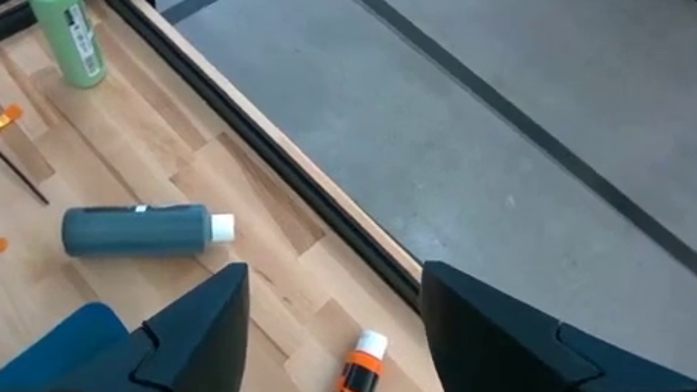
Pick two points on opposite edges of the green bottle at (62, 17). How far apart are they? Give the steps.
Real span ≈ 4.6 cm
Endpoints: (42, 26), (83, 8)
Span in the image = √((83 - 42)² + (26 - 8)²) = 45 px
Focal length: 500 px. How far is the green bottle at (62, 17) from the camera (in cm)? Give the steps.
Depth = focal length · real span / span in the image = 500 · 4.6 / 45 = 51.1 cm
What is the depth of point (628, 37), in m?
2.02
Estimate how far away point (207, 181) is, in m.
0.56
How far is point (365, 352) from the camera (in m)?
0.47
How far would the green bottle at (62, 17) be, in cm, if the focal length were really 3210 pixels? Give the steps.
Depth = focal length · real span / span in the image = 3210 · 4.6 / 45 = 328.1 cm
